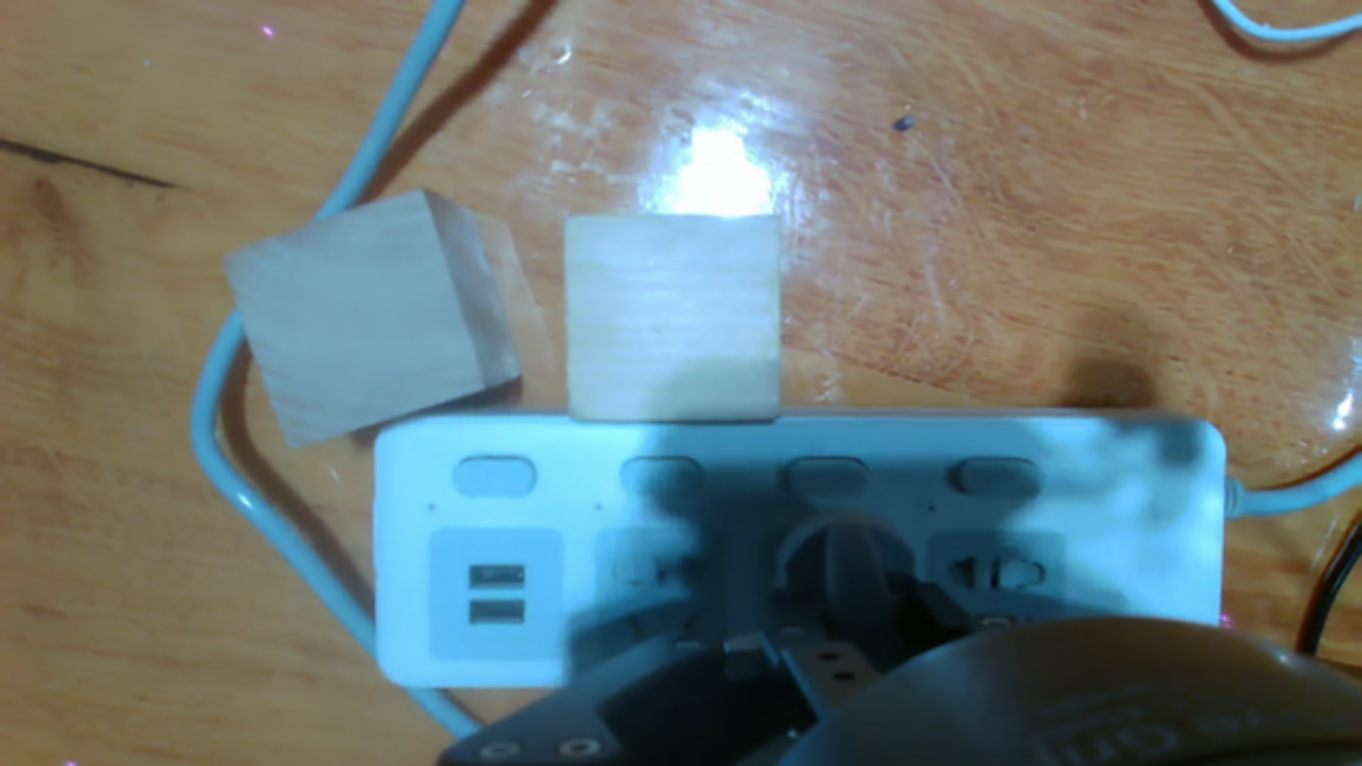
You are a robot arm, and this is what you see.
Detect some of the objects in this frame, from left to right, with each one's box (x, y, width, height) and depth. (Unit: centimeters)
- wooden block: [228, 192, 291, 255]; 22.2 cm
- white power strip: [375, 411, 851, 276]; 24.3 cm
- wooden block: [566, 215, 215, 206]; 22.1 cm
- white cable: [1226, 453, 136, 66]; 26.8 cm

